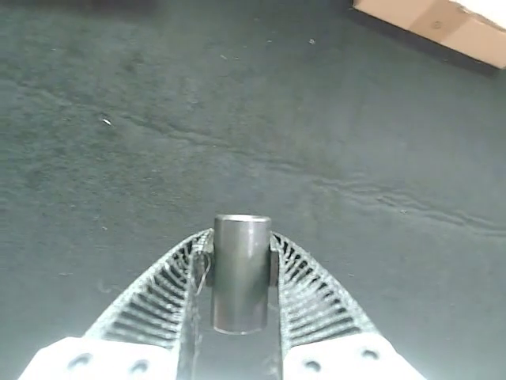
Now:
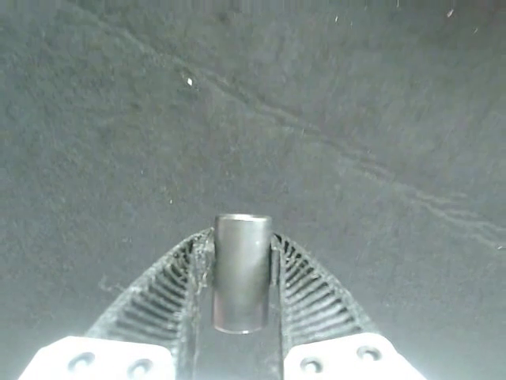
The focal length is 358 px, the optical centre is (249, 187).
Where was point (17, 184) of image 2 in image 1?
out of view
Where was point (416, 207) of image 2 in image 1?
[325, 192]
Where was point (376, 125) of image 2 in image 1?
[275, 132]
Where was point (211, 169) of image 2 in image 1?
[138, 191]
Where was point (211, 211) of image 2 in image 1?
[144, 230]
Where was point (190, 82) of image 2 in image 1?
[107, 123]
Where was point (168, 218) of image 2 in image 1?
[104, 243]
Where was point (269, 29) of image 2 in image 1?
[169, 72]
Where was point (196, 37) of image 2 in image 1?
[107, 86]
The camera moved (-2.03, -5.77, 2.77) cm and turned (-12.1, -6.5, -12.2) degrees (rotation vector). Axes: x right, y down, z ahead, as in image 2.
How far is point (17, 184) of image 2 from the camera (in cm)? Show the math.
Match in image 1: out of view, so can't triangulate
Depth by eye ≈ 23.7 cm
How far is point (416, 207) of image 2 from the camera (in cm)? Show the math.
Match in image 1: (325, 192)
Lens distortion: small
With the camera's turn undone = (325, 192) rotated by (12.1, 6.5, 12.2) degrees = (375, 136)
Disparity in y = 136 − 207 = -71 px
Pixels from centre = 136 − 187 = -51 px
Depth = (focal length × move down − pixels from centre × move ahead) ÷ disparity = (358 × (-5.77) − (-51) × 2.77) ÷ (-71) = (-2065.66 − (-141.27)) ÷ (-71) = -1924.39 ÷ (-71) = 27.1 cm
